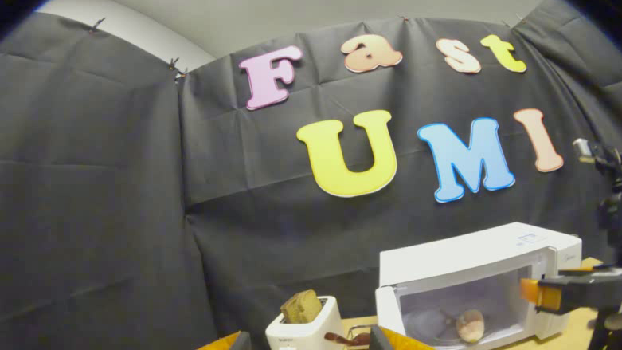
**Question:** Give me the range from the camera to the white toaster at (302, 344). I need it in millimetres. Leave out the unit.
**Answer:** 396

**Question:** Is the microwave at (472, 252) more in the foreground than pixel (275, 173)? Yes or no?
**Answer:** Yes

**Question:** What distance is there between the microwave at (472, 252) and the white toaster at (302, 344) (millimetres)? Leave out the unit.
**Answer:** 418

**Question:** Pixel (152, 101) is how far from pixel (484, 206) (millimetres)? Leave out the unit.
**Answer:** 1369

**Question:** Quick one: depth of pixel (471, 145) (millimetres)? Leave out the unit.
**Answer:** 817

